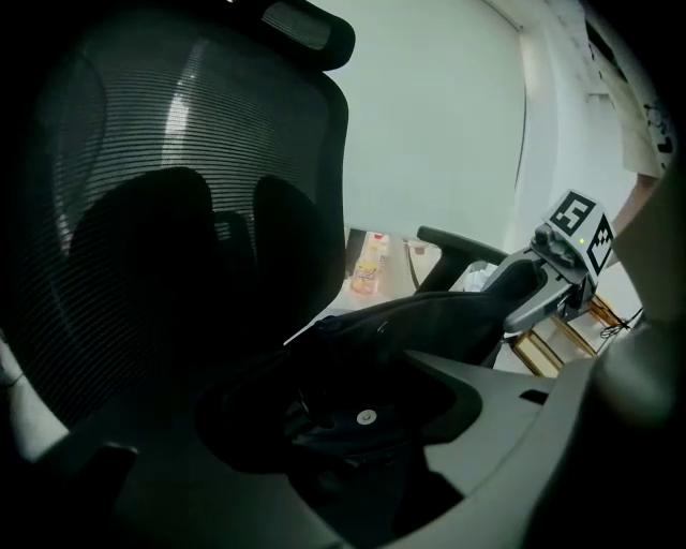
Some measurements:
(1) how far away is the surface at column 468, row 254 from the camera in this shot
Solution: 27.5 centimetres
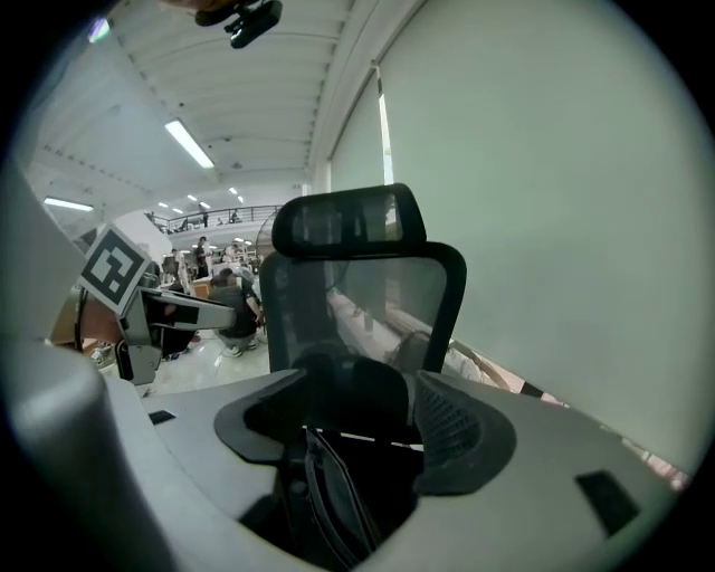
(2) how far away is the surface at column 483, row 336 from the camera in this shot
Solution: 55.2 centimetres
